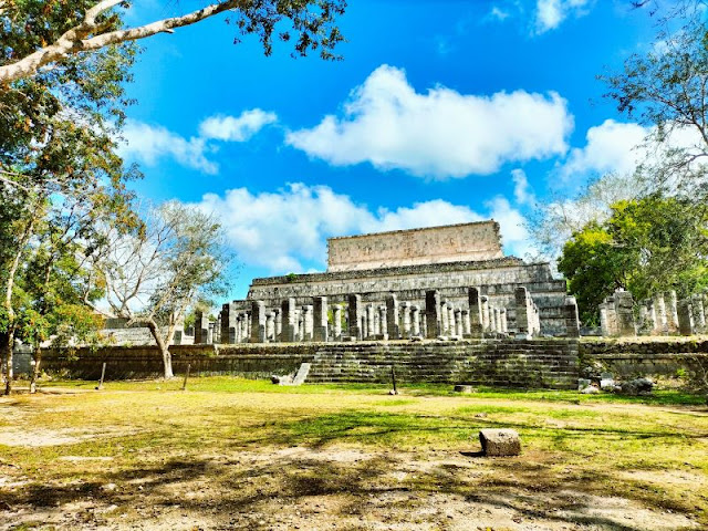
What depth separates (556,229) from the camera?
3102 cm

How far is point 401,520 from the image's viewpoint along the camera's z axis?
280 cm

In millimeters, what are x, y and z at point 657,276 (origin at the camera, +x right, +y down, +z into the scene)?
(7741, 268, 11734)

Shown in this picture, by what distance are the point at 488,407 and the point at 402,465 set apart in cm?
401

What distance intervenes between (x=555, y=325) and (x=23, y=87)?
21.3 metres

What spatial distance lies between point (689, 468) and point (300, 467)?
10.9 feet

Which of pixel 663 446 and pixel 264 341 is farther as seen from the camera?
pixel 264 341

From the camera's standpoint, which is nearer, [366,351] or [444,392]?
[444,392]

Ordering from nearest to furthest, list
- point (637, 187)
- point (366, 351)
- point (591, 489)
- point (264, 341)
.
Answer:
point (591, 489), point (366, 351), point (264, 341), point (637, 187)

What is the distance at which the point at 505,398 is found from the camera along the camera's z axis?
930cm

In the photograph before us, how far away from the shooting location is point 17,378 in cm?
1875

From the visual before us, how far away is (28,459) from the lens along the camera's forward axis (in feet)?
14.8

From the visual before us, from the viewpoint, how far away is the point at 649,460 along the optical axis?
4.16 meters

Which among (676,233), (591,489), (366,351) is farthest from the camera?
(366,351)

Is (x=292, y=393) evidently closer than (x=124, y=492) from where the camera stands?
No

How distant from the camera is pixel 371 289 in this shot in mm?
28250

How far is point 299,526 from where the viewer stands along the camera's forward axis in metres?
2.74

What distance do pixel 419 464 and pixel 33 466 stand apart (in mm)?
3536

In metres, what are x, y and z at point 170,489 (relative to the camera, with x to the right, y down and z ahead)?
(-1.38, 1.69, 3.47)

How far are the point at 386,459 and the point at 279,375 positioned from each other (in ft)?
38.7

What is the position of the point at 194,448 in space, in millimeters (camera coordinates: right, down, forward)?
(-1709, 1958, 4922)

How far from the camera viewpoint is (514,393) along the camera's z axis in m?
10.3

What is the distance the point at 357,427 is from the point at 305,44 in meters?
6.71
